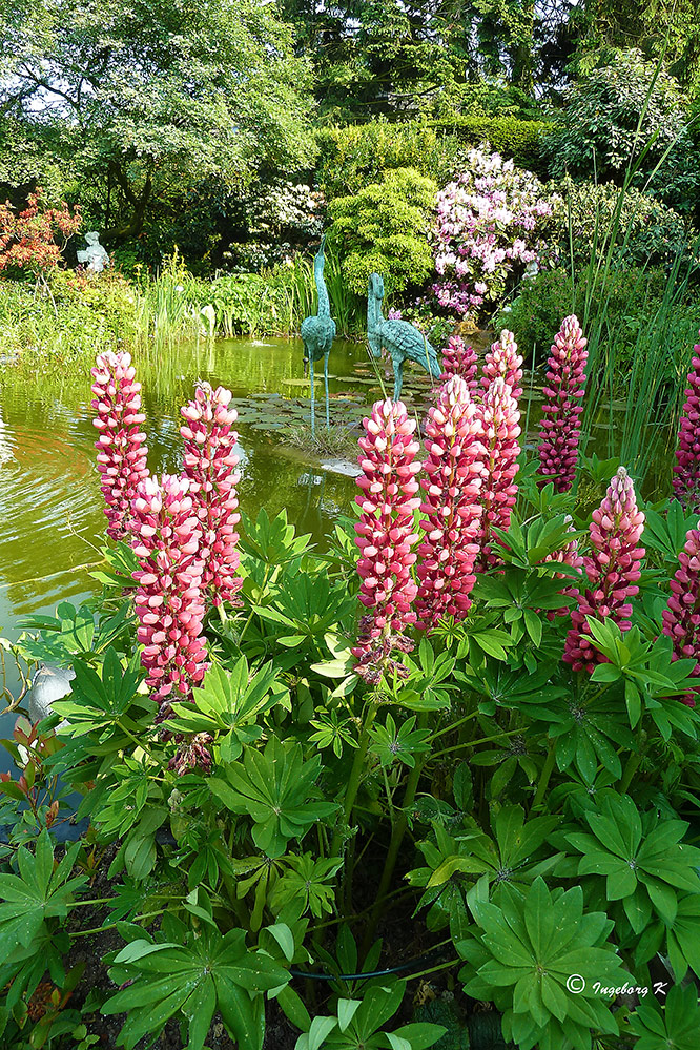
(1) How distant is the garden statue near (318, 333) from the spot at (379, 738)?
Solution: 2.90 m
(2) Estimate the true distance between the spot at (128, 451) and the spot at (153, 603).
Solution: 0.49 m
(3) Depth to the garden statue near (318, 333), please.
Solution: 4.12 m
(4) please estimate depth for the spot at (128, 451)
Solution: 1.93 m
